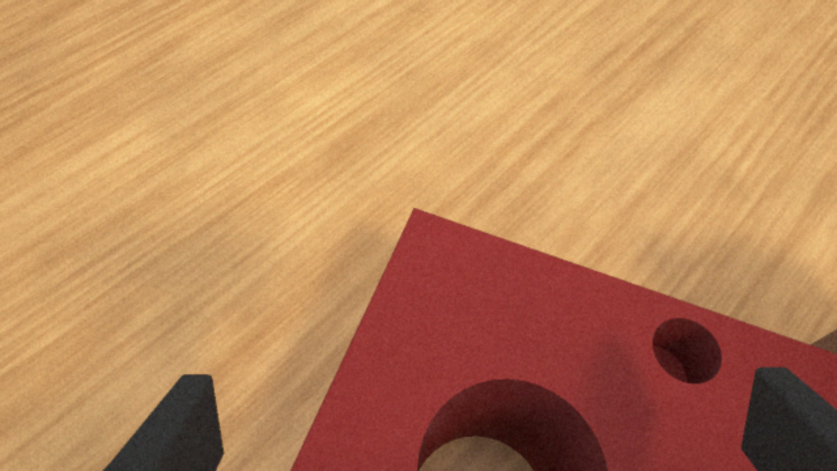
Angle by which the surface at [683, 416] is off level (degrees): 0
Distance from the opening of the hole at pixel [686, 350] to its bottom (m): 0.02
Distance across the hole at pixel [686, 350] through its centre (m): 0.02
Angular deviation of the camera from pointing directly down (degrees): 30
